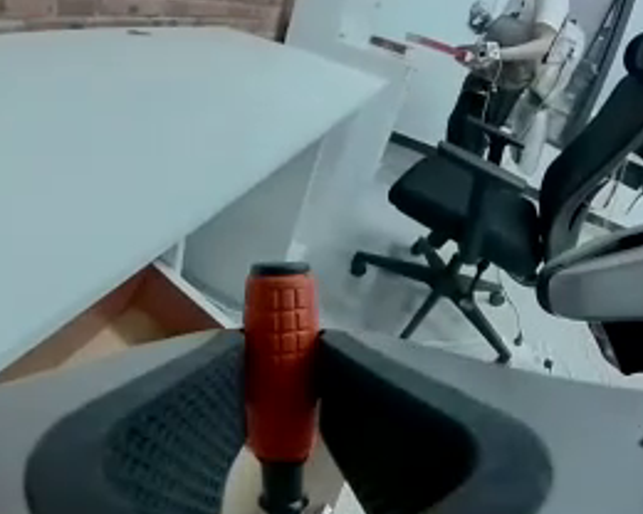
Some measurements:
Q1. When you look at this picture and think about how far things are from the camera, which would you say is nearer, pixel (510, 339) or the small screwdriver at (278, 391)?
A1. small screwdriver at (278, 391)

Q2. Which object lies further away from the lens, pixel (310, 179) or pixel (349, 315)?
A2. pixel (349, 315)

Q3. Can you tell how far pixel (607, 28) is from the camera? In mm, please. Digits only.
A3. 2220

